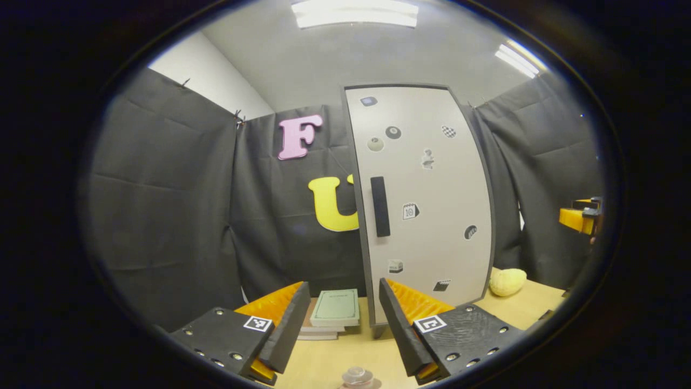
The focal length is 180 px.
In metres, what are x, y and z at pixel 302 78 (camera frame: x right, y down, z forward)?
(-0.621, -1.911, 1.866)

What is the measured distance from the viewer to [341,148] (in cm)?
101.3

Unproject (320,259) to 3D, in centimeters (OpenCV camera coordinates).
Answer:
(-14.0, 39.4, 88.1)

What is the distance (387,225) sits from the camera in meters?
0.425

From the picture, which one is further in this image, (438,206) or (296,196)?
(296,196)

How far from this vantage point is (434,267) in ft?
1.330

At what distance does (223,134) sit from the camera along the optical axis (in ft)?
2.942

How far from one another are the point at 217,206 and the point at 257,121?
762mm

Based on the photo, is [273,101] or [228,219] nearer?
[228,219]

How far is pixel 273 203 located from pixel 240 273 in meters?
0.563

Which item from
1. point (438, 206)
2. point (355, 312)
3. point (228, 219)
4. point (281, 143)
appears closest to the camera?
point (438, 206)

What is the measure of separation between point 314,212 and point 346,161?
380 millimetres

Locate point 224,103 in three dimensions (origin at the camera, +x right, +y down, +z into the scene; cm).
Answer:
(-126.2, -109.3, 119.8)

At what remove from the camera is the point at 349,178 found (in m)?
0.952

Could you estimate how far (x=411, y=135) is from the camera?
46.2 cm

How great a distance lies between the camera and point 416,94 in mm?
487

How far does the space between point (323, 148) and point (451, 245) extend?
0.899 m

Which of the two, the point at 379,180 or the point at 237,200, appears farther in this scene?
the point at 237,200

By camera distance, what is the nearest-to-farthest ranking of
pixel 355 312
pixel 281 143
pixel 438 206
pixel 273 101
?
pixel 438 206 → pixel 355 312 → pixel 281 143 → pixel 273 101

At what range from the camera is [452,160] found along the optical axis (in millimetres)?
440

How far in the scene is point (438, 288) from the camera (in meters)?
0.392

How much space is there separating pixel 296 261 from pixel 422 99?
107.2 centimetres

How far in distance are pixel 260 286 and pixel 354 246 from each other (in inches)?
26.81
